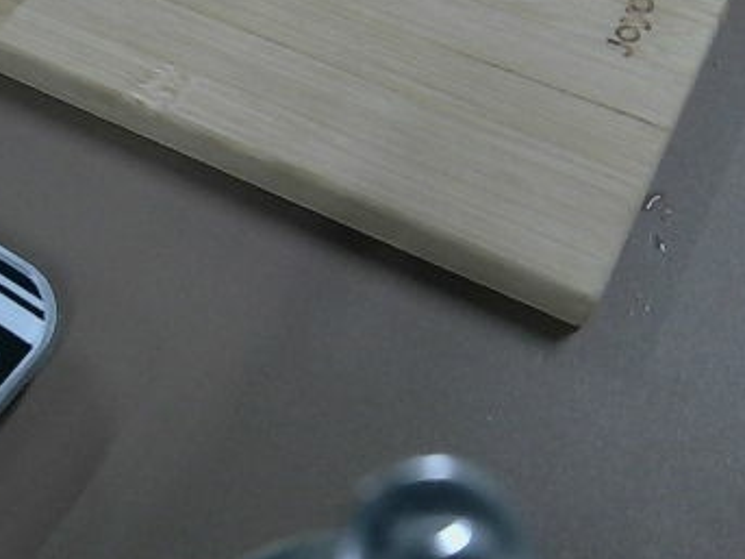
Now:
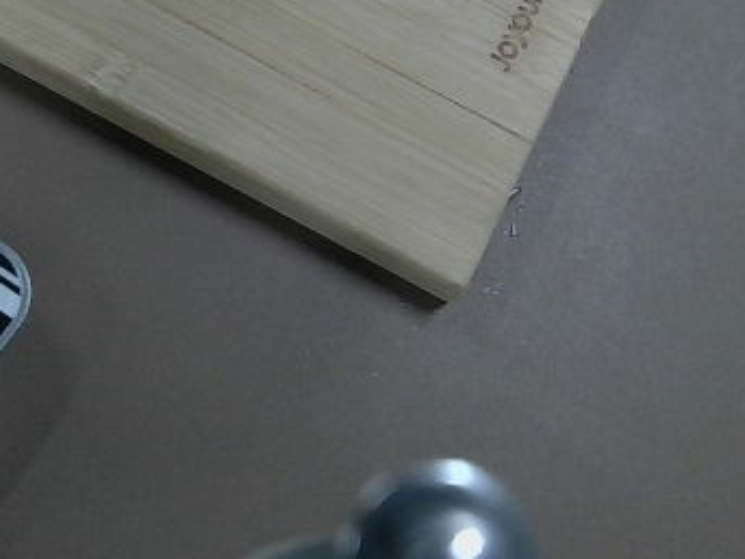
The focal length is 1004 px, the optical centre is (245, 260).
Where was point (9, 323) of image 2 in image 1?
[29, 350]
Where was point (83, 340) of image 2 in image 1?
[125, 381]
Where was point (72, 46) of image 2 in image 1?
[119, 63]
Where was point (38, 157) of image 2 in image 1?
[82, 186]
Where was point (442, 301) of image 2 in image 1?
[572, 326]
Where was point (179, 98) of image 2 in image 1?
[236, 108]
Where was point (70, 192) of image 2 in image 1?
[117, 220]
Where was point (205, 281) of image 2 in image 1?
[271, 311]
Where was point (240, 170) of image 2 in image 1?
[308, 180]
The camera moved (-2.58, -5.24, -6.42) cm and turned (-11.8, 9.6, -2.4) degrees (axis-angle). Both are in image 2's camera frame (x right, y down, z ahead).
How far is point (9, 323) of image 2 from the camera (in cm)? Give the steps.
Match in image 1: (29, 350)
Lens distortion: small
Without the rotation = (29, 350) rotated by (11.8, -9.6, 2.4) degrees = (-157, 128)
Shift in y = 128 − 323 = -195 px
Pixels from centre = 128 − 260 = -132 px
Depth = (focal length × move down − pixels from centre × move ahead) ÷ shift = (1004 × (-5.24) − (-132) × (-6.42)) ÷ (-195) = (-5260.96 − 847.44) ÷ (-195) = -6108.4 ÷ (-195) = 31.3 cm
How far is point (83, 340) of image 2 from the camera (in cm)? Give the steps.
Match in image 1: (125, 381)
Lens distortion: small
Without the rotation = (125, 381) rotated by (11.8, -9.6, 2.4) degrees = (-51, 165)
Shift in y = 165 − 340 = -175 px
Pixels from centre = 165 − 260 = -95 px
Depth = (focal length × move down − pixels from centre × move ahead) ÷ shift = (1004 × (-5.24) − (-95) × (-6.42)) ÷ (-175) = (-5260.96 − 609.9) ÷ (-175) = -5870.86 ÷ (-175) = 33.5 cm
